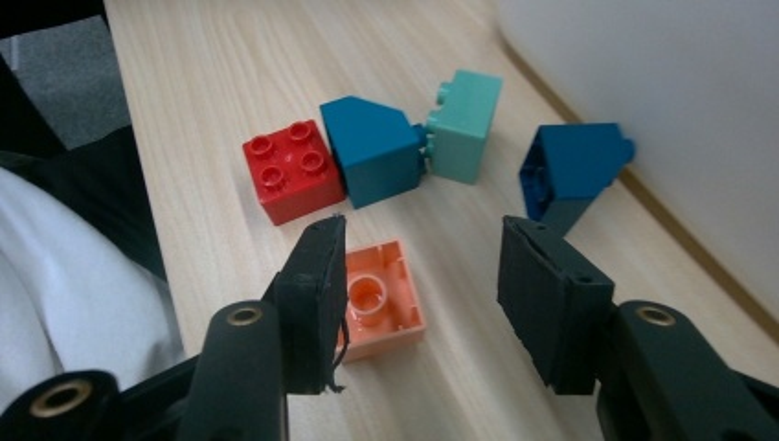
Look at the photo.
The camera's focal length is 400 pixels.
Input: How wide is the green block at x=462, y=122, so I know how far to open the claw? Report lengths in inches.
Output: 0.9 in.
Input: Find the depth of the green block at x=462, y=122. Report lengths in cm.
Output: 14.6 cm.
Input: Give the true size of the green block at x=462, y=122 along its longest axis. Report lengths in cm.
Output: 4.3 cm.
